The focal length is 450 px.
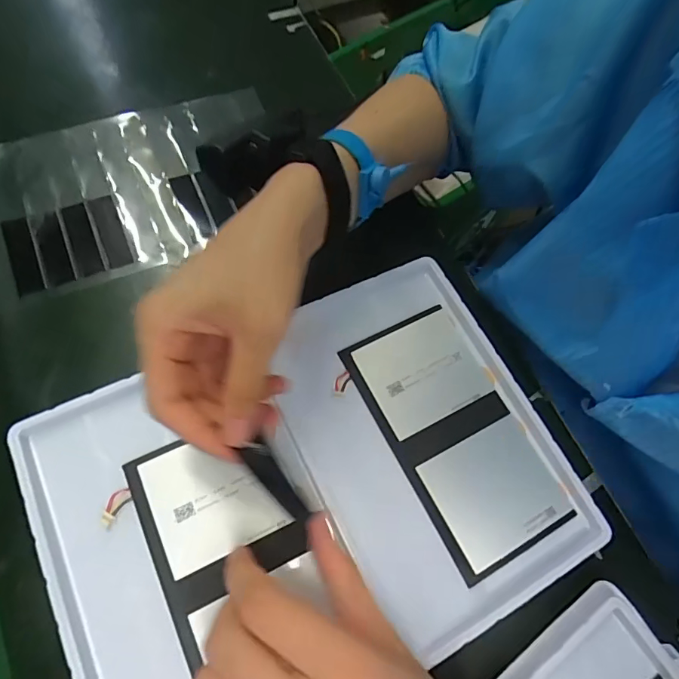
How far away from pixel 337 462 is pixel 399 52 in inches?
30.20

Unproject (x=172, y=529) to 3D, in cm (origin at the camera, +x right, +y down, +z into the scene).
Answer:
(-10.2, 11.5, 27.6)

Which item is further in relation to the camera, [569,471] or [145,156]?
[145,156]

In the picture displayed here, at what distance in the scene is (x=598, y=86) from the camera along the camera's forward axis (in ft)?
0.804

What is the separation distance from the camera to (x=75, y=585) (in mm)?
257

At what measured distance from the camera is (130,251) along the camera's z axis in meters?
0.354

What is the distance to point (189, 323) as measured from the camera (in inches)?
8.75

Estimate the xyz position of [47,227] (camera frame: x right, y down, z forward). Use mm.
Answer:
(-230, -88, 358)

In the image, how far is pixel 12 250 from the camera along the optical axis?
34.7 centimetres

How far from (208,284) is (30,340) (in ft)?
0.650

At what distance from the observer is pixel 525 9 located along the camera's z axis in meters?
0.297

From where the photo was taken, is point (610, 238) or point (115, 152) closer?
point (610, 238)

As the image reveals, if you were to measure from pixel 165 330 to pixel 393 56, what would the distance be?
0.745 m

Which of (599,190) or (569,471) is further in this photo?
(569,471)

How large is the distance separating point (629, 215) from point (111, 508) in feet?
1.094

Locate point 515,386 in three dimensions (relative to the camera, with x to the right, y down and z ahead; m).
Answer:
(0.129, 0.035, 0.333)

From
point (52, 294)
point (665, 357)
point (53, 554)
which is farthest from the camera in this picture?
point (52, 294)

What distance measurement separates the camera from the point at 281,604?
18.2cm

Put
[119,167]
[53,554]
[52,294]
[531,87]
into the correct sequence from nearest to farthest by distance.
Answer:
[53,554] < [531,87] < [52,294] < [119,167]

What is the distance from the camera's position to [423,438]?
315 mm

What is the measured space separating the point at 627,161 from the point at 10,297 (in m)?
0.407

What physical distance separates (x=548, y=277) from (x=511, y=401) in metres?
0.095

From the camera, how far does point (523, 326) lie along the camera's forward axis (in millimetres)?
335
